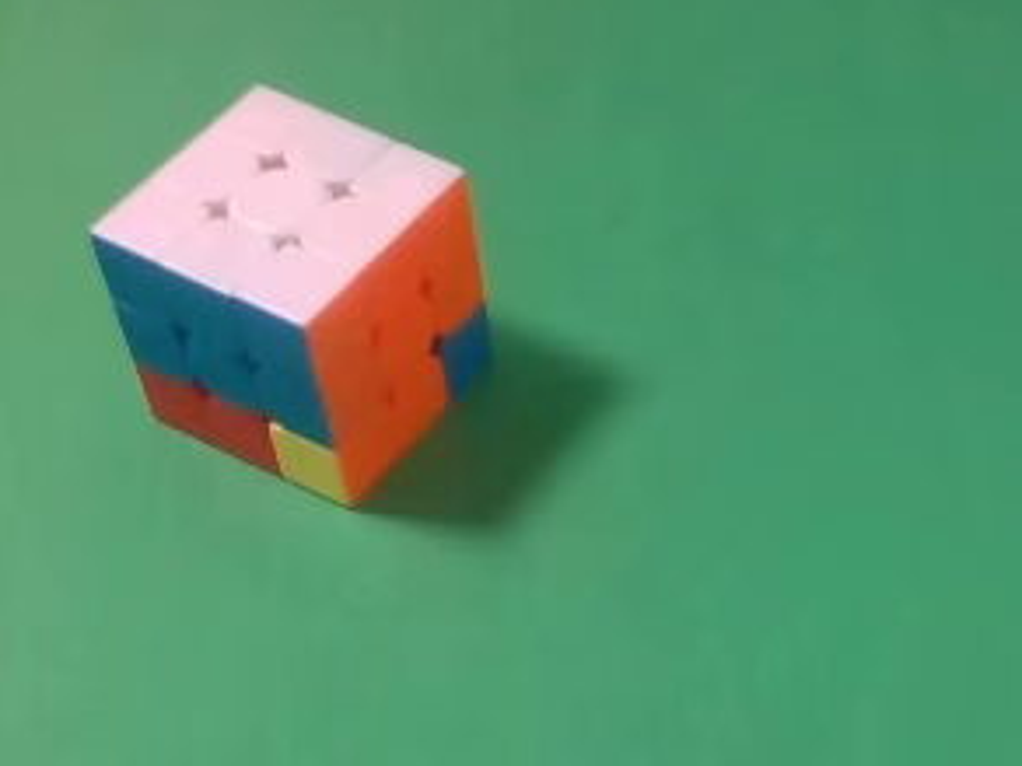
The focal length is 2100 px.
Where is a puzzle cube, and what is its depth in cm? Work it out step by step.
Position in the image: (295, 274)
Endpoints: (116, 207), (482, 373)
Size in pixels = √((482 − 116)² + (373 − 207)²) = 402 px
Actual size ≈ 8.7 cm
Distance = focal length × actual size / size in pixels = 2100 × 8.7 / 402 = 45.4 cm
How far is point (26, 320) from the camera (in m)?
0.504
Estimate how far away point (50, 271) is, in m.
0.515
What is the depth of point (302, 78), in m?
0.564
